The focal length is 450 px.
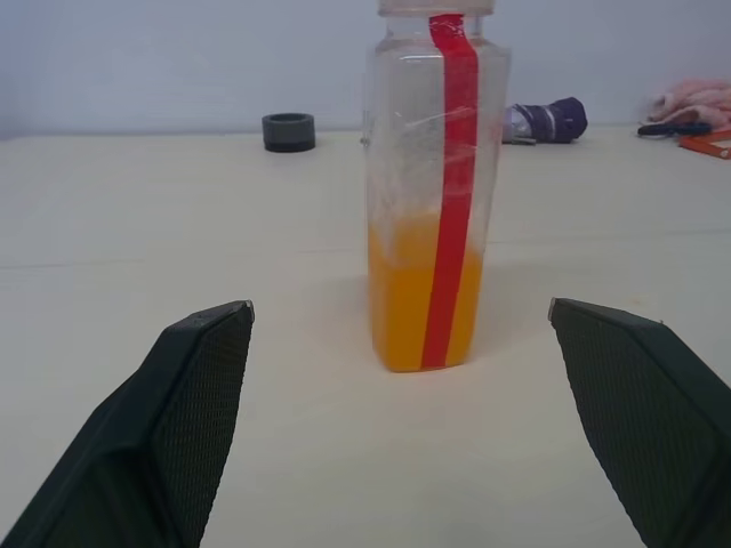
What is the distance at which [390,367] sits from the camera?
0.678 ft

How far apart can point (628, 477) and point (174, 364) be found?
0.250 feet

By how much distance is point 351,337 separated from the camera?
0.229 m

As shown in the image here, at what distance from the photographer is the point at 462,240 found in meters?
0.177

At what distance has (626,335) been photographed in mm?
75

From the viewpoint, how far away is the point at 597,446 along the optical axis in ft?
0.279

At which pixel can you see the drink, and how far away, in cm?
(402, 299), 18.8 cm

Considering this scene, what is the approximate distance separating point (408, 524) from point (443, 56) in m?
0.151

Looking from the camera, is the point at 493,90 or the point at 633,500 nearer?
the point at 633,500

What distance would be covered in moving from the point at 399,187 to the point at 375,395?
0.289 ft

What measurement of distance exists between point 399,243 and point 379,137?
41 mm

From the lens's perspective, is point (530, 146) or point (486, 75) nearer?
point (486, 75)

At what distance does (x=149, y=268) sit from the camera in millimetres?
290

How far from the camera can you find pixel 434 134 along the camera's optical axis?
0.520 ft

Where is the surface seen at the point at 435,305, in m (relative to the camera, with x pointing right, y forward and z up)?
(0.029, 0.190, -0.012)

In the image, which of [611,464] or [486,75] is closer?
[611,464]

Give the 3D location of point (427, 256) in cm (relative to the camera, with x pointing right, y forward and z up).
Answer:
(2.4, 17.9, 0.8)

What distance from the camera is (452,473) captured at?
0.520ft
